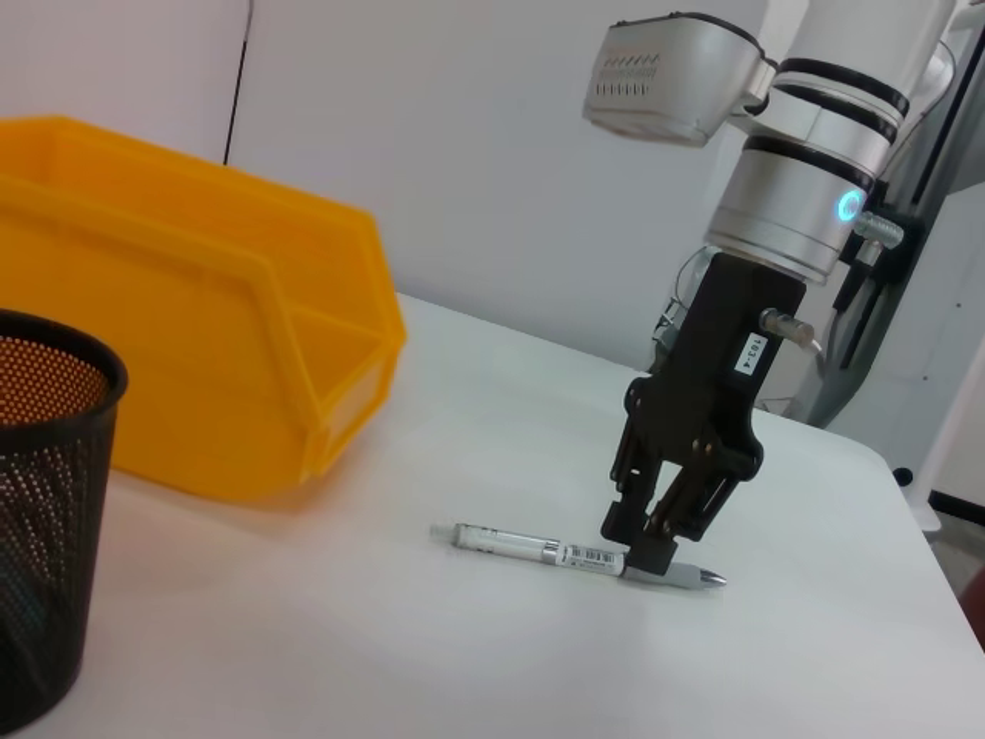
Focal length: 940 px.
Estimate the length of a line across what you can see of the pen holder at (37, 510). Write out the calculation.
Physical size ≈ 11.6 cm
Edges: (63, 325), (63, 696)
Size in pixels = 696 - 325 = 371 px
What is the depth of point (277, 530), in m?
0.411
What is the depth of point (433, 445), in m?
0.533
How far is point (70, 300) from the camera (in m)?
0.387
